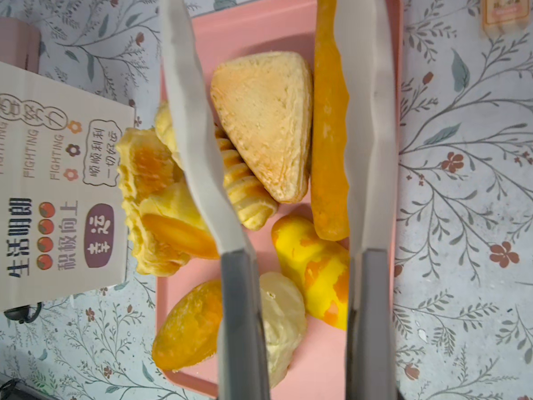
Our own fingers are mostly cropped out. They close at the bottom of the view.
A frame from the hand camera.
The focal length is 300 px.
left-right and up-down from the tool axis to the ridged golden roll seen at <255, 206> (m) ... left by 0.044; down by 0.020
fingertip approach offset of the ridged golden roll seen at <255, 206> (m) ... 0.171
